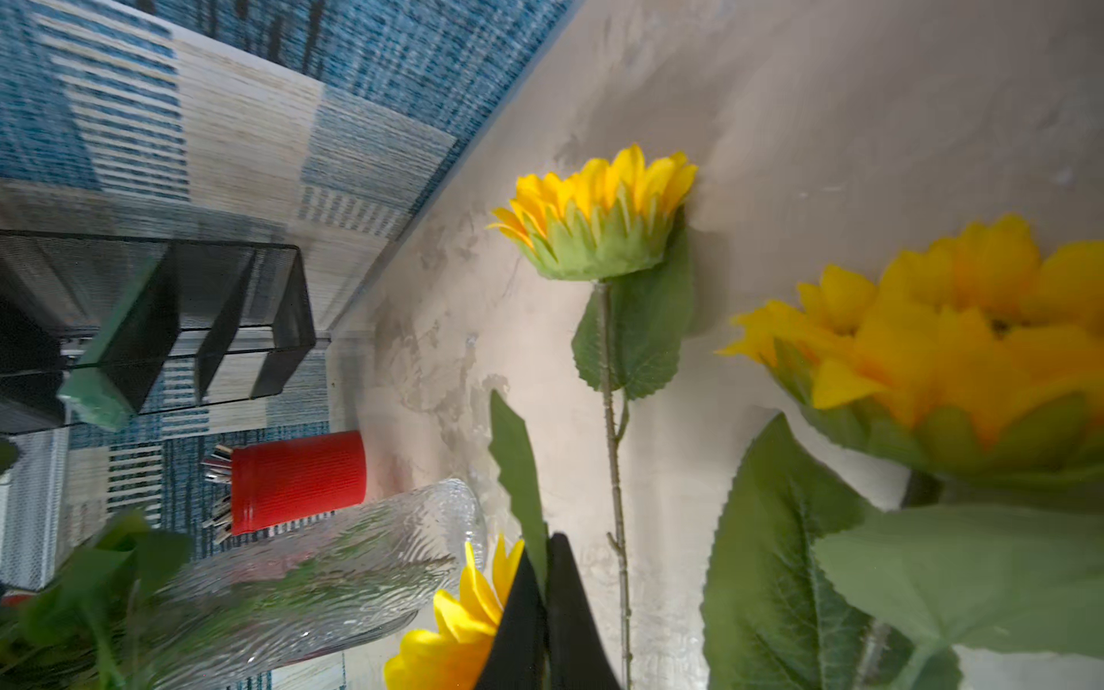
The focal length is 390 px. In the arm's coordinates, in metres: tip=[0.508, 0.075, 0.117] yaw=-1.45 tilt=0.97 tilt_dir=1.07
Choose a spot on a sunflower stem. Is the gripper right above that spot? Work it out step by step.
Sunflower stem: at (618, 542)
Where the gripper would land: (735, 481)
Gap right in the picture ~ -0.059 m
Gap up in the picture ~ -0.042 m
Picture right, in the arm's axes = (cos(yaw), sin(yaw)) = (cos(-1.45), sin(-1.45)) = (0.121, -0.993)
Picture up, in the arm's axes = (-sin(yaw), cos(yaw)) = (0.993, 0.121)
Move = gap right * picture right + gap up * picture up = -0.059 * (0.121, -0.993) + (-0.042) * (0.993, 0.121) = (-0.049, 0.054) m
Target = tip + move = (0.508, 0.075) + (-0.049, 0.054) = (0.459, 0.129) m
Distance to move = sqrt((-0.049)**2 + 0.054**2) = 0.073 m
Lined up (within 0.02 m)? 0.073 >= 0.02, so no
